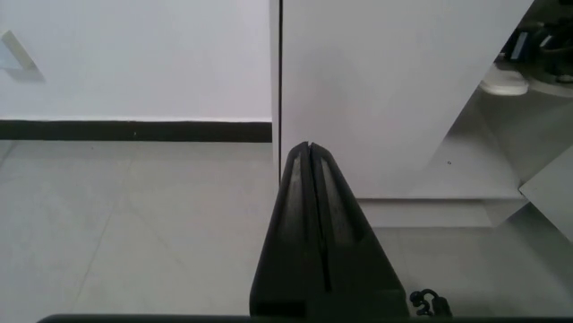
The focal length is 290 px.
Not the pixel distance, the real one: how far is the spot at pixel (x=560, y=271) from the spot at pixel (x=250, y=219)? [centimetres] About 58.9 centimetres.
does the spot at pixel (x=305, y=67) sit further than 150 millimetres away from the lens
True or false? True.
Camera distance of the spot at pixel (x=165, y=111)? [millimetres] About 619 millimetres.
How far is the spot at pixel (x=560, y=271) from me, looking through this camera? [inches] About 20.8 inches.
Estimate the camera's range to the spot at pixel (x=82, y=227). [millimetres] About 556 millimetres.
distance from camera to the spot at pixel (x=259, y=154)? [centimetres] About 65.7 centimetres.
